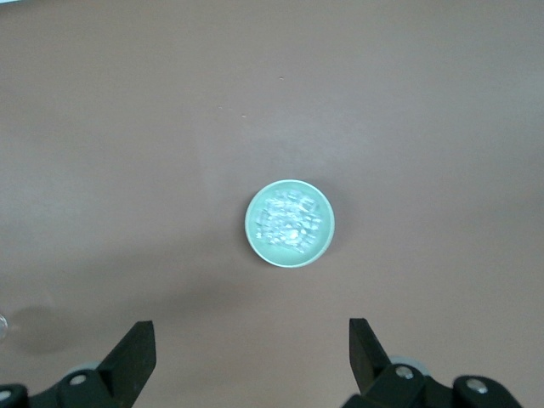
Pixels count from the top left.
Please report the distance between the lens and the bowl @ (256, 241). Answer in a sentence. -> Its depth is about 0.520 meters.
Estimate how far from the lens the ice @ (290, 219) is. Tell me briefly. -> About 0.531 meters.
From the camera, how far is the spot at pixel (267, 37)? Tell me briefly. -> 0.535 meters.
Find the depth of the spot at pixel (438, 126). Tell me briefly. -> Close to 0.560 meters.
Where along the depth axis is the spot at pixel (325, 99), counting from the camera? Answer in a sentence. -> The depth is 0.546 meters.
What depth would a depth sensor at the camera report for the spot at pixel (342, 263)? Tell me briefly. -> 0.564 meters from the camera.
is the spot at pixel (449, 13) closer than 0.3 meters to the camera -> no
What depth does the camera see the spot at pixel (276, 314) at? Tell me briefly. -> Maybe 0.562 meters.
